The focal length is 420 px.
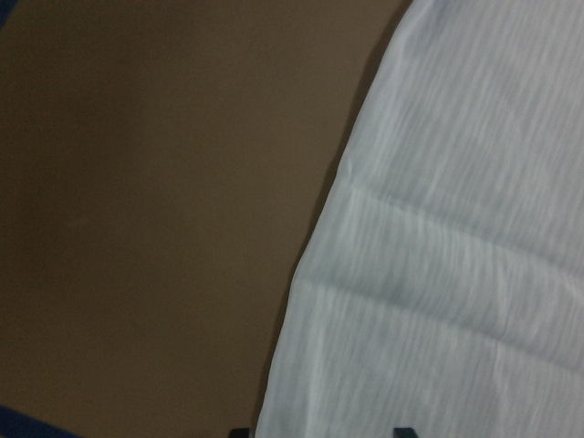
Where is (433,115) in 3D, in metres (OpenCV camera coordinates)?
(0.063, -0.047, 0.189)

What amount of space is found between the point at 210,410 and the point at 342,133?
124mm

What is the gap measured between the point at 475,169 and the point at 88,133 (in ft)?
0.537

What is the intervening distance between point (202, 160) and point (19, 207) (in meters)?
0.070

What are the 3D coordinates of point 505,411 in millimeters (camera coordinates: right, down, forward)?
(91, 82, 182)

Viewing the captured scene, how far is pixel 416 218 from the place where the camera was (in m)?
0.183

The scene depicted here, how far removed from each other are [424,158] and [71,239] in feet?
0.487

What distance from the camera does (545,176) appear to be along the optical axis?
0.638 feet

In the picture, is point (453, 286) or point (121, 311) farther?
point (453, 286)

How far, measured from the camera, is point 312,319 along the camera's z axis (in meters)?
0.172

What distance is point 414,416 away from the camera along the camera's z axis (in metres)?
0.175

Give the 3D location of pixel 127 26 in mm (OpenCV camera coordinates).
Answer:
(-67, -79, 171)

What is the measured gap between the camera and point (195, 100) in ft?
0.569

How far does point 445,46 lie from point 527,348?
0.139 metres

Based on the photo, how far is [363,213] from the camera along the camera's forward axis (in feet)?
0.588

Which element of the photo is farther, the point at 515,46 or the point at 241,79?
the point at 515,46

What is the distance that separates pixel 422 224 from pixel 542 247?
2.30 inches

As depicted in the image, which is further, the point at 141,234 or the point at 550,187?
the point at 550,187

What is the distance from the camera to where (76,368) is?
0.158 metres

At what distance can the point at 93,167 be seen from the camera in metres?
0.165

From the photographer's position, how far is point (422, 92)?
0.618 ft
